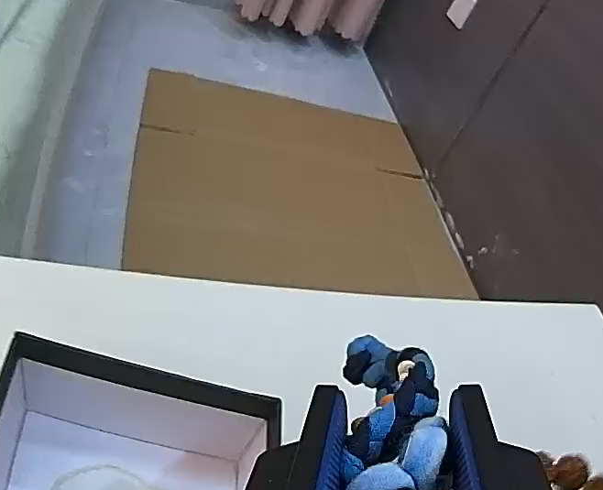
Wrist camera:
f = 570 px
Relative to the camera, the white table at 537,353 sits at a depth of 364 millimeters.
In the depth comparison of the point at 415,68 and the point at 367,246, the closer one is the point at 367,246.
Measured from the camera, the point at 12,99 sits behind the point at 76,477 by 172 millimeters.
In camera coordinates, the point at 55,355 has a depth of 192 millimeters.
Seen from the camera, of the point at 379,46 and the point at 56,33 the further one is the point at 379,46.
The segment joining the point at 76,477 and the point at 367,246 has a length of 919 millimeters.
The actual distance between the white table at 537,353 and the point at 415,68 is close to 1233 millimeters.
